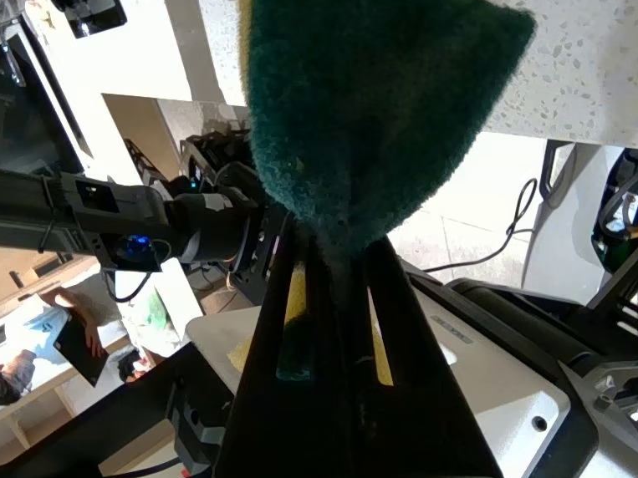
[request] How much farther from the viewer is the surface at [11, 290] than the surface at [526, 119], in inches?
[reply] About 110.2 inches
[request] Please report the distance between the lens and the surface at [574, 287]. (Unit: inches)
[reply] About 43.1 inches
[request] Which is closest to the camera between the surface at [130, 23] and the surface at [111, 415]?
[reply] The surface at [111, 415]
[request] How far is the surface at [460, 221] from where the picture was taken, in inches?
[reply] About 62.6 inches
